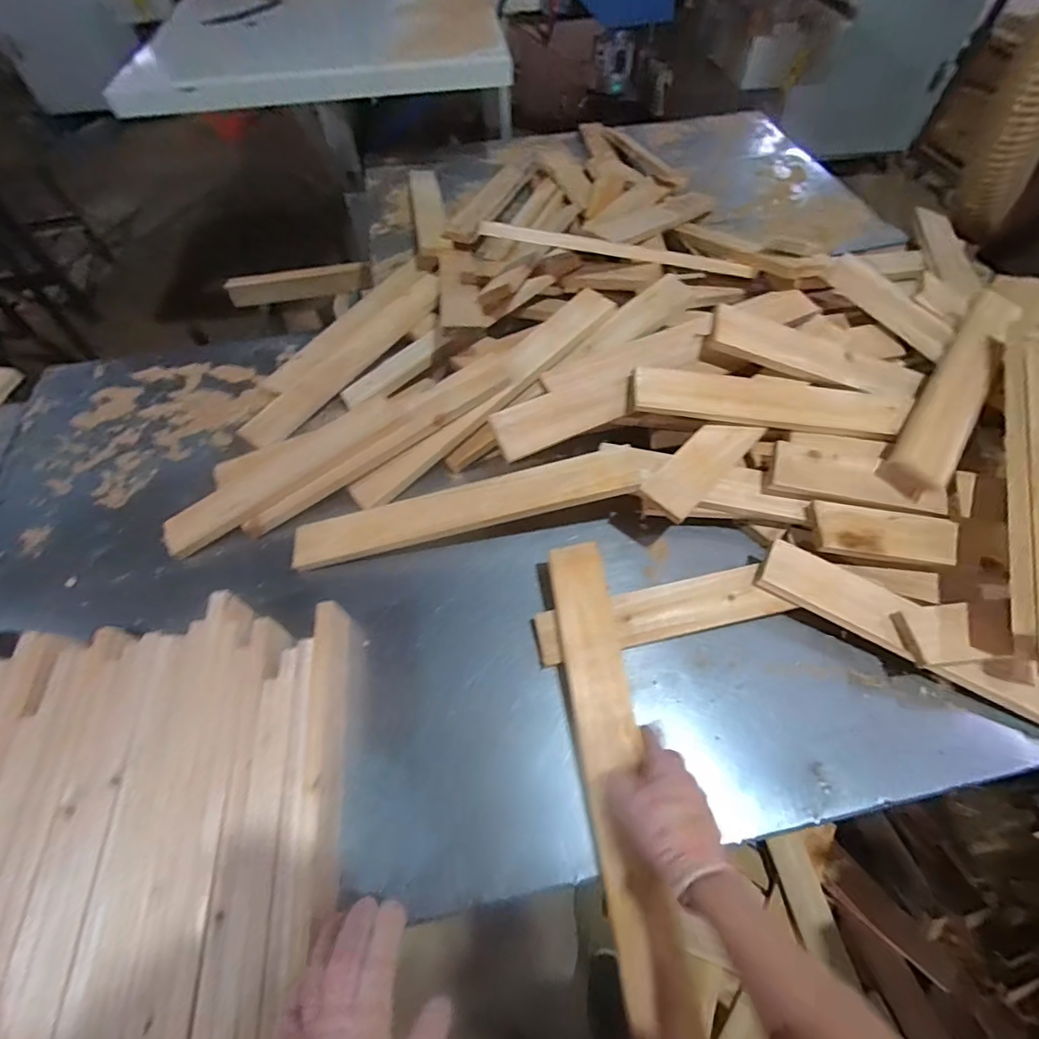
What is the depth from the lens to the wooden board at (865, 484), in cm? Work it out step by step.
Edge pixels: (767, 473), (946, 498)
Actual size parallel to the image plane ≈ 25.3 cm
Size in the image = √((946 - 767)² + (498 - 473)²) = 181 px
Focal length ≈ 490 px
Depth = focal length · actual size / size in the image = 490 · 25.3 / 181 = 68.5 cm
